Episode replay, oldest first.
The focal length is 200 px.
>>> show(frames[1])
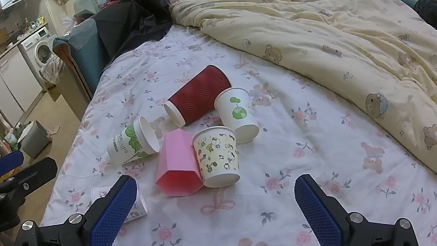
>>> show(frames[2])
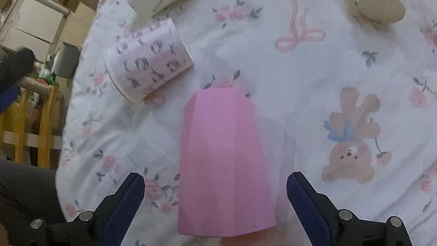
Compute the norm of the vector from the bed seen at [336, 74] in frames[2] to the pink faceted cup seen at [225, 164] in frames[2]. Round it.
It's about 12cm.

